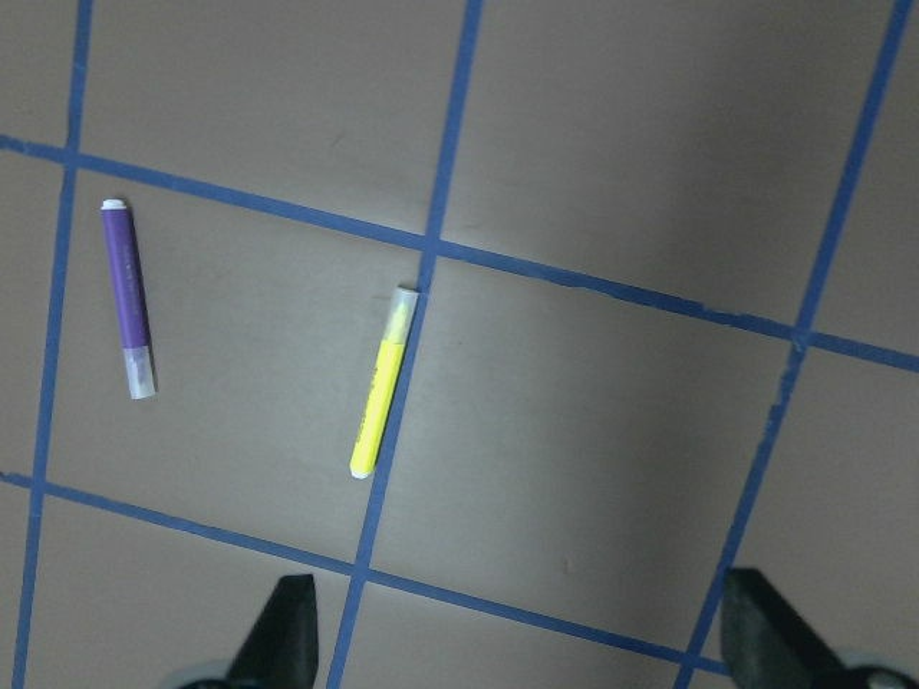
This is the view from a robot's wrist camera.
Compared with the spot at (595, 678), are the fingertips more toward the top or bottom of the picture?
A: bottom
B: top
B
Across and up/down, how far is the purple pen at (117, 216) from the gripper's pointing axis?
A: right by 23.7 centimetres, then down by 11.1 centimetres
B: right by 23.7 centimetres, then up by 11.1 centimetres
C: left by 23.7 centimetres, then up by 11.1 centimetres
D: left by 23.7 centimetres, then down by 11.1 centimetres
C
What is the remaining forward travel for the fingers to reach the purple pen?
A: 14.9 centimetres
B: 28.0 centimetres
B
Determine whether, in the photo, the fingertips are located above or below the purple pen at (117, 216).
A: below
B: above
A
